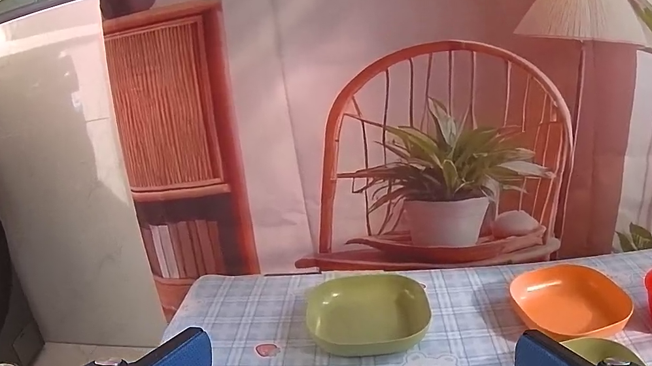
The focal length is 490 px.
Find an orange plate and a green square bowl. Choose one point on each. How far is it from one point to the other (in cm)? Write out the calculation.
Orange plate: at (564, 301), depth ≈ 60.9 cm
Green square bowl: at (361, 313), depth ≈ 62.3 cm
Gap in the image plane ≈ 27.2 cm
Depth gap = 62.3 - 60.9 = 1.4 cm
Distance = sqrt(gap in the image plane^2 + depth gap^2) = sqrt(27.2^2 + 1.4^2) = 27.2 cm
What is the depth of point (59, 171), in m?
1.133
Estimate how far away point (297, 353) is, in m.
0.559
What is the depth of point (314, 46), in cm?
68.9
